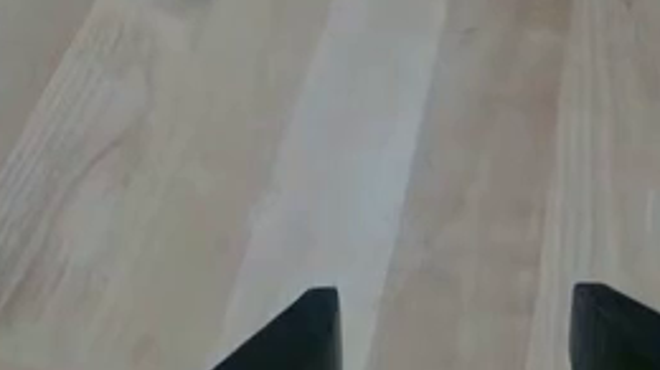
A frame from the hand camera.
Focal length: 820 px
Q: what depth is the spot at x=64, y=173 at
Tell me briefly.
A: Around 11.5 inches.
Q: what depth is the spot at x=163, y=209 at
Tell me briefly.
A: Around 11.1 inches.
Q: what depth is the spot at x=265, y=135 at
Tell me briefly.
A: Around 11.7 inches.
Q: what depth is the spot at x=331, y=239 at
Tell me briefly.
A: Around 10.8 inches.
